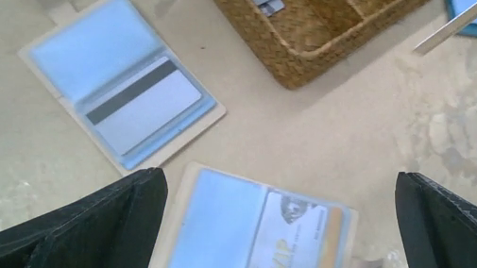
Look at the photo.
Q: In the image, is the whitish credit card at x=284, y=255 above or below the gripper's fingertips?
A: The whitish credit card at x=284, y=255 appears below the gripper's fingertips in the image.
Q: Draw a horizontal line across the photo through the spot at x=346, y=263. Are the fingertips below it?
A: No.
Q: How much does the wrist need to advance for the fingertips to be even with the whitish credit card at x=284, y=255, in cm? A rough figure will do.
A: About 6cm, forward only.
